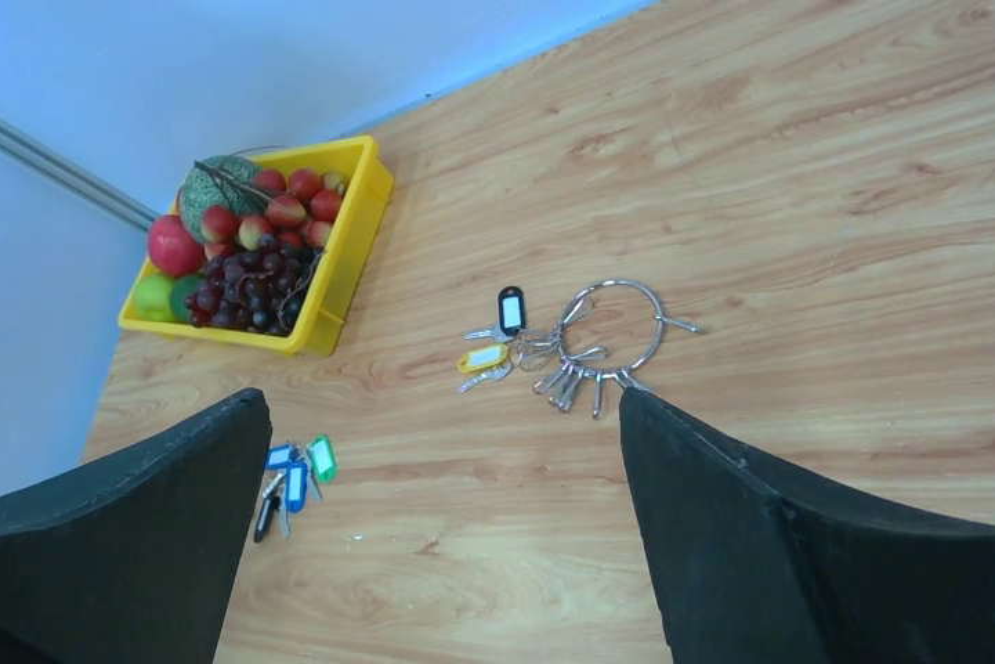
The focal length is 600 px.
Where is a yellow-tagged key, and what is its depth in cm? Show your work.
Pixel: (485, 358)
Endpoints: (457, 366), (508, 351)
Apparent size = √((508 - 457)² + (366 - 351)²) = 53 px
Real size ≈ 4.8 cm
Distance = focal length · real size / apparent size = 600 · 4.8 / 53 = 54.3 cm
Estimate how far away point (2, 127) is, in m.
0.833
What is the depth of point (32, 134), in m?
0.851
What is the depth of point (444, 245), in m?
0.594
